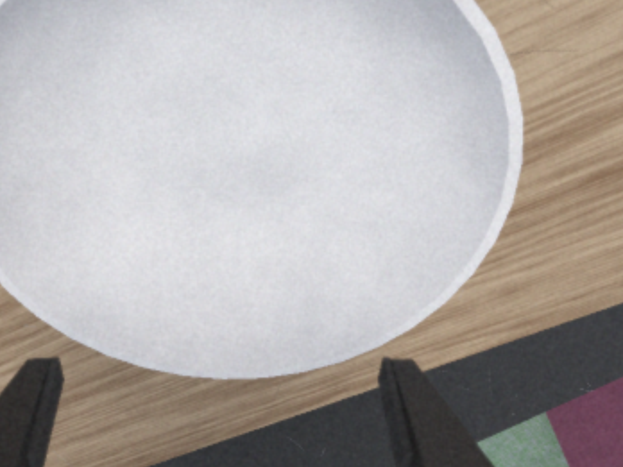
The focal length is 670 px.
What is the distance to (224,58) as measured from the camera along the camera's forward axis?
17.8cm

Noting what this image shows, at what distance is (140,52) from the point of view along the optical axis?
0.17 meters

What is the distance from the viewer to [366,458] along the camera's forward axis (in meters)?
0.31

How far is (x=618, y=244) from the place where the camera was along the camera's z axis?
23.8 cm

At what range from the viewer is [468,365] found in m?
0.27

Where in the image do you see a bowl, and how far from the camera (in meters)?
[230, 133], 0.193 meters

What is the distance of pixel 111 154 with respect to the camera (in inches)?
7.62

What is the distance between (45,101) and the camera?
0.558ft

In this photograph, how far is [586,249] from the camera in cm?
23.9
